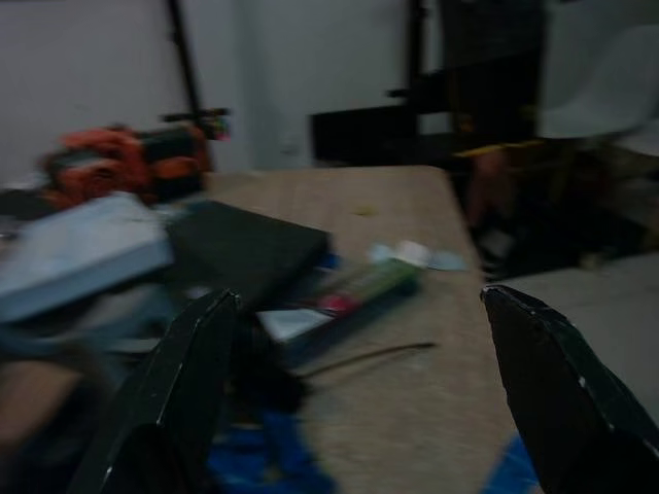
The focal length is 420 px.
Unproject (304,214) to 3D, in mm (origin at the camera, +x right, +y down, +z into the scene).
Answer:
(-43, -39, 550)

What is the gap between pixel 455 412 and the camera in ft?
0.855

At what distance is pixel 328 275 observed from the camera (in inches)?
15.63

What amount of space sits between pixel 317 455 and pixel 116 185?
0.457 m

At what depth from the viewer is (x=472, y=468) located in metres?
0.227

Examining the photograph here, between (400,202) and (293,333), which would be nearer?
(293,333)

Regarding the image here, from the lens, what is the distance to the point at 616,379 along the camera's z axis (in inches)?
2.88

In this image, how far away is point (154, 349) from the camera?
78 mm

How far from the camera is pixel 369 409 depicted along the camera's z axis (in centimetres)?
26.5

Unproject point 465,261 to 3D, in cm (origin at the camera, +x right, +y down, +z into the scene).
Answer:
(13.0, 1.7, 43.4)

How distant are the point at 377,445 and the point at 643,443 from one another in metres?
0.200

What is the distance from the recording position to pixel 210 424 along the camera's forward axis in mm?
84

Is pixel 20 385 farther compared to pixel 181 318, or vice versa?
pixel 20 385

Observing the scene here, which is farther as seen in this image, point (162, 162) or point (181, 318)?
point (162, 162)

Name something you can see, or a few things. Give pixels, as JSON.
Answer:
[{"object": "thin dark wire", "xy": [360, 357]}]

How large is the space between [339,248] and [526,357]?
0.377 m

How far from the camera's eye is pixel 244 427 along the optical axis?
0.789 feet

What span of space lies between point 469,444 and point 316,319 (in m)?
0.132
